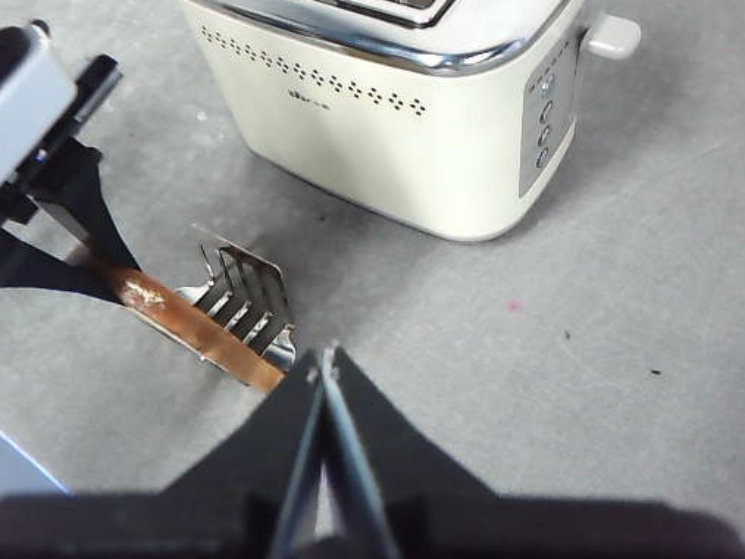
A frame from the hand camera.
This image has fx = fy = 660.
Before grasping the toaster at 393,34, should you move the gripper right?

Yes.

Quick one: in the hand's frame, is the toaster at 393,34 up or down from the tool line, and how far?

Up 4.6 cm.

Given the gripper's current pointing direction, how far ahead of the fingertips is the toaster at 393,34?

25.2 cm.

